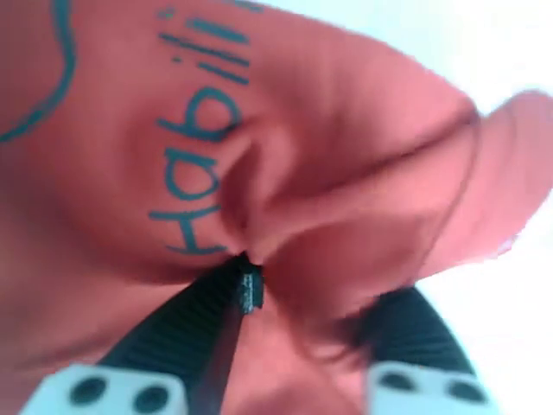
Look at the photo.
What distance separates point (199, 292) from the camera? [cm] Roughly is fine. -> 11 centimeters
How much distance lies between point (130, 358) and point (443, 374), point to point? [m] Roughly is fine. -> 0.06 meters
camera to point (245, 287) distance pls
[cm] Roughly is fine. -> 12 centimeters
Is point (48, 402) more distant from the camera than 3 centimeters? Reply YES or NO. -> YES
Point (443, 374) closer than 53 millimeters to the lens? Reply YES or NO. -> NO
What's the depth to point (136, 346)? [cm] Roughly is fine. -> 9 centimeters
